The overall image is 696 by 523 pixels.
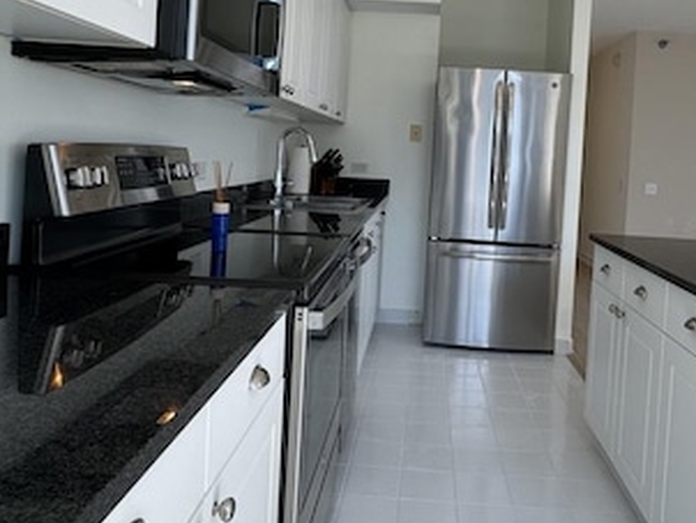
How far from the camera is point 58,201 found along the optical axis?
1.50 meters

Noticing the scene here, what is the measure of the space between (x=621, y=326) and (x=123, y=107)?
1922 mm

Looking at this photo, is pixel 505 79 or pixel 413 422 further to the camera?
pixel 505 79

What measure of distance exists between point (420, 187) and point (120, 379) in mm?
3904

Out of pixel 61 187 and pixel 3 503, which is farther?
pixel 61 187

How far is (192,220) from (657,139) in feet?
17.8

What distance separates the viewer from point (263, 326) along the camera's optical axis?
121 centimetres

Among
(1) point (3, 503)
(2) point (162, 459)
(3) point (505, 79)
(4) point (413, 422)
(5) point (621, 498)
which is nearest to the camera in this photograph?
(1) point (3, 503)

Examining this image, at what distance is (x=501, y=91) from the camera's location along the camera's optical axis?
153 inches

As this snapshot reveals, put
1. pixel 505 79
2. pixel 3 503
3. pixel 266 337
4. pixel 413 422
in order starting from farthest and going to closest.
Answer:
pixel 505 79 > pixel 413 422 > pixel 266 337 > pixel 3 503

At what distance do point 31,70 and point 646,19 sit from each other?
19.0 feet

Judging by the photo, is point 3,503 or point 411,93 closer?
point 3,503

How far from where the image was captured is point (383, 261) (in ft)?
15.5

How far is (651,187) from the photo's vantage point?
20.5 ft

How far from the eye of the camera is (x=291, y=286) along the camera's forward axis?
1445mm

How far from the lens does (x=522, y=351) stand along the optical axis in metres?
4.23

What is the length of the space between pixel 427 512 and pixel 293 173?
7.23 ft

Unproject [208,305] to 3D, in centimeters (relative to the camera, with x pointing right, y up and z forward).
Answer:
(-26, -7, 130)

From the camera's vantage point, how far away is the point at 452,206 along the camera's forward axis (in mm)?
4079

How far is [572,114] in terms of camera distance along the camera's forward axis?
391cm

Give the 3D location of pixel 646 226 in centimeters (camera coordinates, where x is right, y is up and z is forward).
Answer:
(316, 38, 638)

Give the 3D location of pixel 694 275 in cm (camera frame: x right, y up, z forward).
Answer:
(106, -4, 184)

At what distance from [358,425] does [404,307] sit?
1.87m
